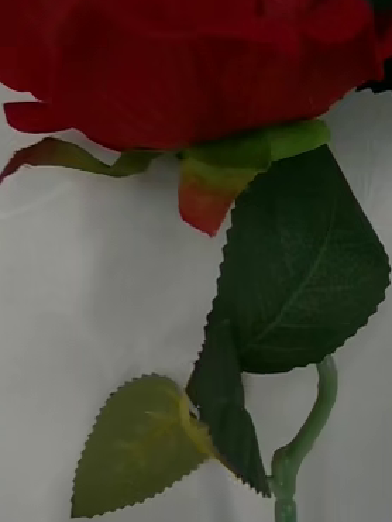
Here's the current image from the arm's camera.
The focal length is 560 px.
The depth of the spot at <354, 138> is 15.2 cm.
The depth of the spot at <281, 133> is 11.4 cm.
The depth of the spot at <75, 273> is 15.3 cm.
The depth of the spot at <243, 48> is 9.0 cm.
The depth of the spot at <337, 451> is 15.9 cm.
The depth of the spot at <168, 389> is 15.2 cm.
